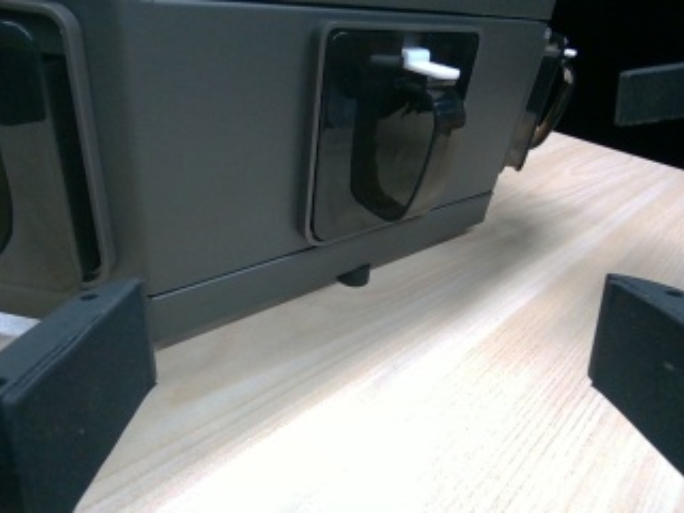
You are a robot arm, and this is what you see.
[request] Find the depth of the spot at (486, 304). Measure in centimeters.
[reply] I'd estimate 21.2 centimeters.
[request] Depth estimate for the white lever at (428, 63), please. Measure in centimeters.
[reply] It's about 15.6 centimeters away.
